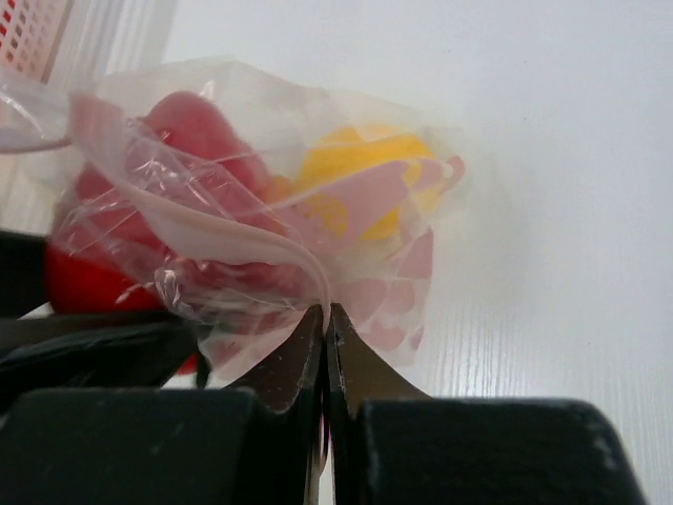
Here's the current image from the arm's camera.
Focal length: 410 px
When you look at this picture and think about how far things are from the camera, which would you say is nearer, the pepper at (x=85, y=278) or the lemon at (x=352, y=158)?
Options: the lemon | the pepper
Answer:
the pepper
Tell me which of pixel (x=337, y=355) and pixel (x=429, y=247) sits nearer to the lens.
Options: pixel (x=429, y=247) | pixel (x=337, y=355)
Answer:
pixel (x=337, y=355)
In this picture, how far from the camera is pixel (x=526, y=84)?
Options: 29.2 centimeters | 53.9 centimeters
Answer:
29.2 centimeters
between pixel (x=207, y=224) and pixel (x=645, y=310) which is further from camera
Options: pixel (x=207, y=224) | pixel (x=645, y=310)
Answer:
pixel (x=645, y=310)
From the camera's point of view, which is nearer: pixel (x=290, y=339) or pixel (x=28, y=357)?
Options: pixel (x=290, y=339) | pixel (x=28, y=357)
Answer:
pixel (x=28, y=357)
